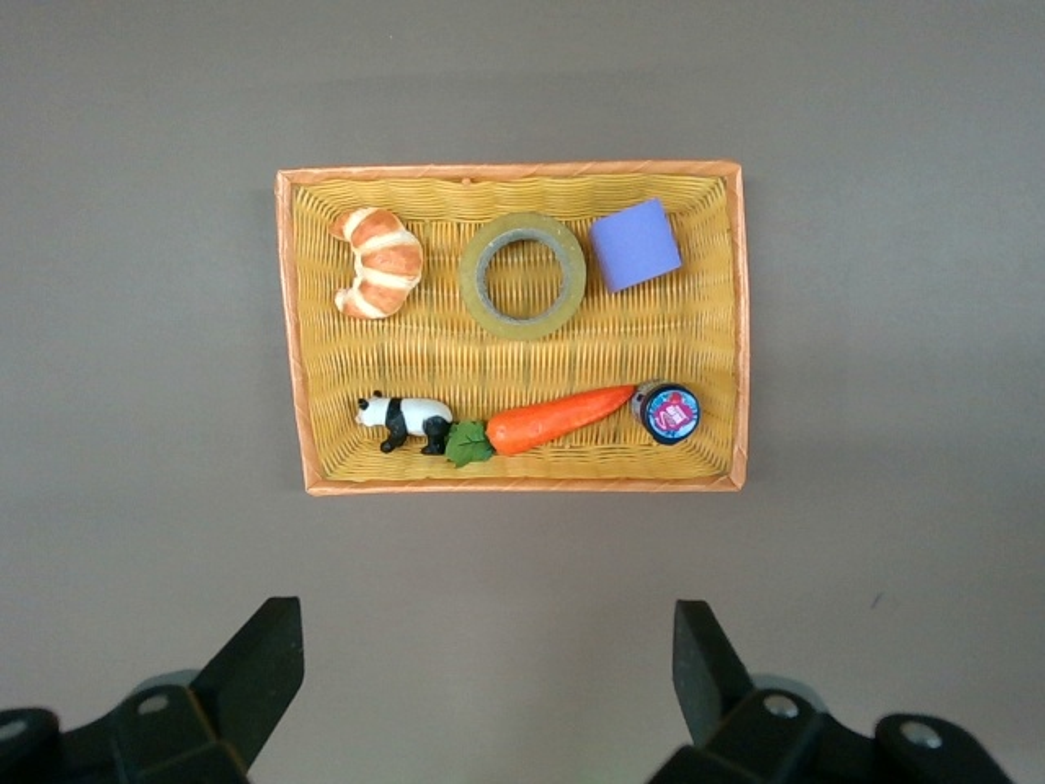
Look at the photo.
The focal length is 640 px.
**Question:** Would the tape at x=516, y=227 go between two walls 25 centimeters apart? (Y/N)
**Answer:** Y.

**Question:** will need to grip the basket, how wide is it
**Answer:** 27.9 centimeters.

